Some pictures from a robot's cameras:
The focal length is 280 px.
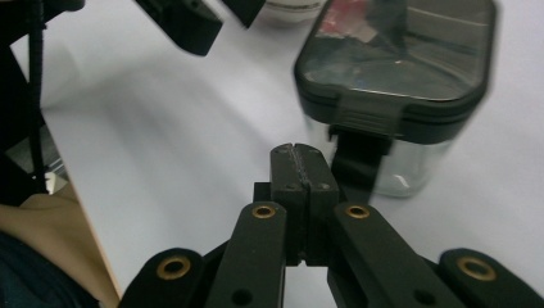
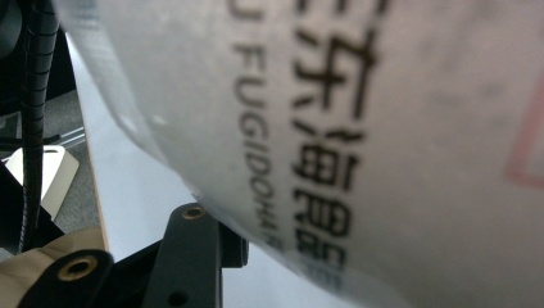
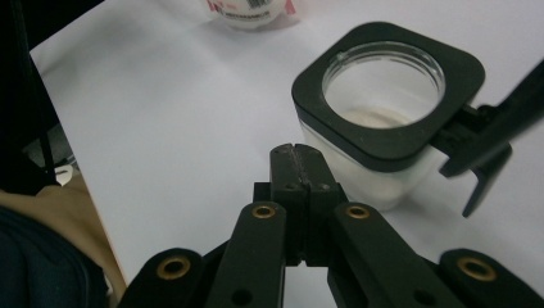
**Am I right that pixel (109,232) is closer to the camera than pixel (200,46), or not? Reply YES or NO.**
YES

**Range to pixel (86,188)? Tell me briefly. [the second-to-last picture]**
Somewhere near 101.3 cm.

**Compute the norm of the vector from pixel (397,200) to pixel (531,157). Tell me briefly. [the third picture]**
It comes to 8.9 cm.

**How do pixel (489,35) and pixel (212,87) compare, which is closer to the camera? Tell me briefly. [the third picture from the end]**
Pixel (489,35) is closer.

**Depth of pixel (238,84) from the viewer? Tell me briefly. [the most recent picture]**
It's 27.7 cm away.

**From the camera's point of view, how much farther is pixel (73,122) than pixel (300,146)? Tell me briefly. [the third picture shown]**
About 19.1 cm.

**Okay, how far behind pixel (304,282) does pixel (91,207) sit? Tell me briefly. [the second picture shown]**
That's about 82.7 cm.

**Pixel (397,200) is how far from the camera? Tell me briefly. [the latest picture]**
Approximately 17.4 cm.

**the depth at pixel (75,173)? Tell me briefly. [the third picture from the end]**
It's roughly 24.0 cm from the lens.

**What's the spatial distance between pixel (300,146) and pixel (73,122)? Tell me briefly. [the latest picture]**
31.1 cm

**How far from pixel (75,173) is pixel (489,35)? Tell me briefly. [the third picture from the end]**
Somewhere around 29.5 cm.

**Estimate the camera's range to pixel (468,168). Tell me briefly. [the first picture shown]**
16.3 cm or so.

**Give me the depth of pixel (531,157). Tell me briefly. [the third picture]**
17.3 cm or so.

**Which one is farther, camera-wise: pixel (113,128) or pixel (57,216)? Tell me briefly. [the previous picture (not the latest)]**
Pixel (57,216).

